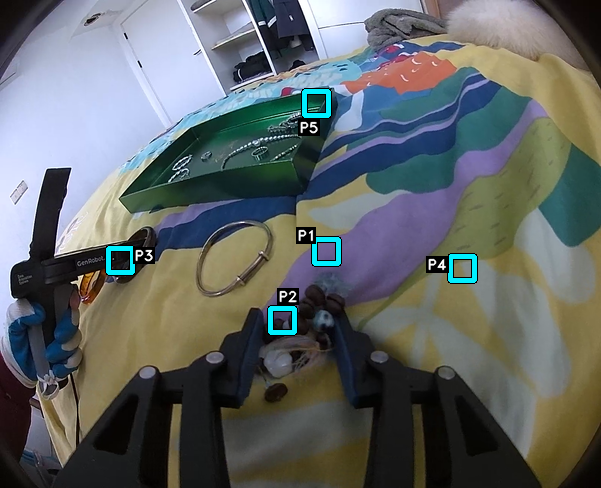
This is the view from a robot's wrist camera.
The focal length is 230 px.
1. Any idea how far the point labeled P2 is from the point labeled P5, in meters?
0.325m
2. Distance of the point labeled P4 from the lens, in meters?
0.090m
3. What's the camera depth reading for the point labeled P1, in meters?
0.134m
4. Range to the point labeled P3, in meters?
0.177m
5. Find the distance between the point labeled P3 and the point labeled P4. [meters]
0.267m
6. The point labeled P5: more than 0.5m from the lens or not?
no
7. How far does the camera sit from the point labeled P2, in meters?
0.115m
